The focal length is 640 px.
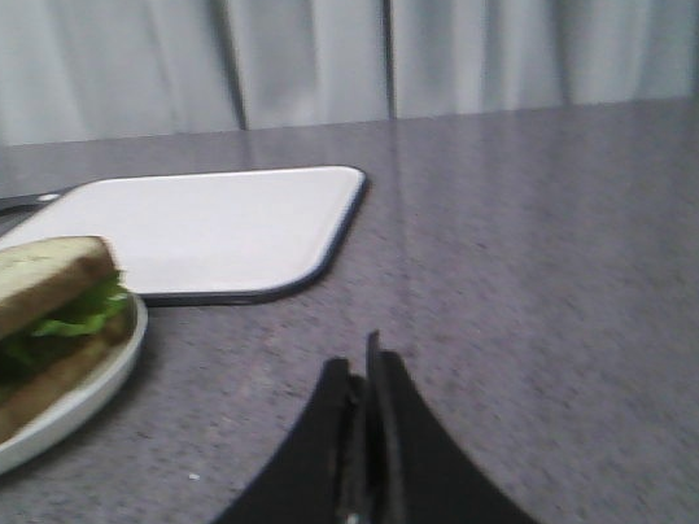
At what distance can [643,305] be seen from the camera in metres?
0.356

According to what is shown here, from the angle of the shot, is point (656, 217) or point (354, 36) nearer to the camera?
point (656, 217)

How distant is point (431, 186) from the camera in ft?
1.827

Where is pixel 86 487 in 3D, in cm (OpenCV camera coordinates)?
(-11.6, 9.9, 29.0)

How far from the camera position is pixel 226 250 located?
1.570ft

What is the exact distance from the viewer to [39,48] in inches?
32.35

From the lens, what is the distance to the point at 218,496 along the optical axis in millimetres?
275

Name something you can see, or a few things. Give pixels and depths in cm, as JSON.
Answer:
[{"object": "lettuce", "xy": [77, 315], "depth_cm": 35.0}, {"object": "plate", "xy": [64, 411], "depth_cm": 30.8}, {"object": "top bread", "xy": [12, 292], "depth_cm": 32.0}]

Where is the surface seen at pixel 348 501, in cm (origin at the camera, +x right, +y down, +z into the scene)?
(0.0, 2.8, 7.6)

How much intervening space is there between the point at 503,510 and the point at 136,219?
0.536 meters

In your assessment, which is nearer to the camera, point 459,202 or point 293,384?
point 293,384

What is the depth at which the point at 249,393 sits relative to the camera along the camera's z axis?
1.095 ft

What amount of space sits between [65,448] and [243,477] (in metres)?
0.097

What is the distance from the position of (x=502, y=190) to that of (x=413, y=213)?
0.082 meters

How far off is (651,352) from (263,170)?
0.434 m

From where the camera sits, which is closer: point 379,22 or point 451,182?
point 451,182

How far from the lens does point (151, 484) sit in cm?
28.6

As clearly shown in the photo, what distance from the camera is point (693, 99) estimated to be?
0.688 m
